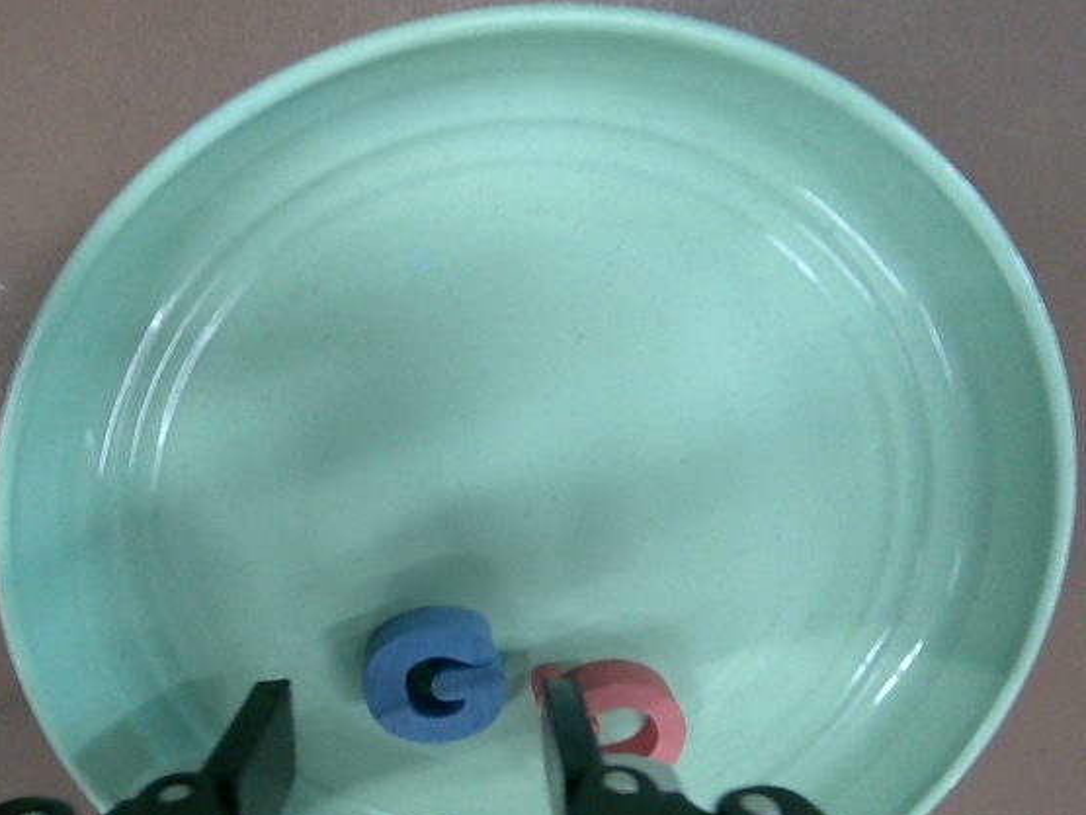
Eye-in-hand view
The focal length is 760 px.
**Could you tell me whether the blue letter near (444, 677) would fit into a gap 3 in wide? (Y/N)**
Y

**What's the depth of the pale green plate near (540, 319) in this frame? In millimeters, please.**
146 mm

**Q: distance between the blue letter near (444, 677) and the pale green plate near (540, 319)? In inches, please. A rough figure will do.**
3 in

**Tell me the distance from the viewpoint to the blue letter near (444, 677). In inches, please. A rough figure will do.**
6 in

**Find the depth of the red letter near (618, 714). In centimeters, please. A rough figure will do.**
17 cm

